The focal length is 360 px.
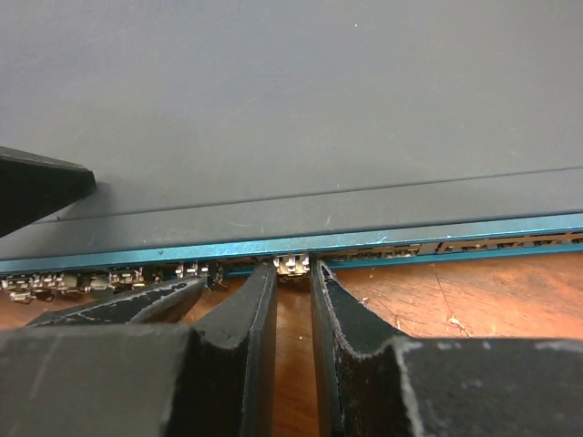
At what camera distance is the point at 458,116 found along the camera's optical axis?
0.459ft

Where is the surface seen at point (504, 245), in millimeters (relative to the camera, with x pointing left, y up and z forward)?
(-79, -8, 137)

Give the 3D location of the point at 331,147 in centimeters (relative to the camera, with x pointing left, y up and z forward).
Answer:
(-1.3, 3.0, 14.3)

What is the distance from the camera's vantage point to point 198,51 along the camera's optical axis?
0.175m

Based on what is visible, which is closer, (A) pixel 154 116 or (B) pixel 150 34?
(A) pixel 154 116

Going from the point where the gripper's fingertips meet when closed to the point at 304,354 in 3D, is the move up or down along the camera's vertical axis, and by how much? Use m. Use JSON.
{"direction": "down", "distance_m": 0.038}

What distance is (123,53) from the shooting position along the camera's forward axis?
184mm

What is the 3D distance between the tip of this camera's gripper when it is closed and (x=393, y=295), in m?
0.045

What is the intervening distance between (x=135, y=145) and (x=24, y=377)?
5.77 inches

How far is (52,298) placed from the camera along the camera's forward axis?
0.572ft

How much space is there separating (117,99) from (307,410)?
0.167 metres

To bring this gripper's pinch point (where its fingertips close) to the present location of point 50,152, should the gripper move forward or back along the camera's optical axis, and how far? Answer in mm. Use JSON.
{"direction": "forward", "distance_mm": 19}

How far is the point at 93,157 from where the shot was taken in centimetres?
16.2

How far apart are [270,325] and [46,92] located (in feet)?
0.599

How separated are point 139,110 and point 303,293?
0.115 m

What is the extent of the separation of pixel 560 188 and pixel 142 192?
0.160 m

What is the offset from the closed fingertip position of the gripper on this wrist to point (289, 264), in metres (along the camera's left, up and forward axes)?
(0.002, 0.003, -0.015)

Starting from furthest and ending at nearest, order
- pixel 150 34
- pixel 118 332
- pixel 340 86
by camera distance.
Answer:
pixel 150 34
pixel 340 86
pixel 118 332

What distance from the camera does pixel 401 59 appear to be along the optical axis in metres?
0.154

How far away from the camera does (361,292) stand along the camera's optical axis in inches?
6.28

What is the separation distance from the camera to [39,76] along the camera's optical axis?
7.47 inches

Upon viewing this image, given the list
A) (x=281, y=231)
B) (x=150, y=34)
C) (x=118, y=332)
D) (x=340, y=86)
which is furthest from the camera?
(x=150, y=34)

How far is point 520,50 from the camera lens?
5.84 inches

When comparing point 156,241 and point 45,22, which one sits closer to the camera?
point 156,241

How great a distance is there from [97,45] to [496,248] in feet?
0.721

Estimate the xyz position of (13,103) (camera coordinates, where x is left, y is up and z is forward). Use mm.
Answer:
(150, 63, 186)
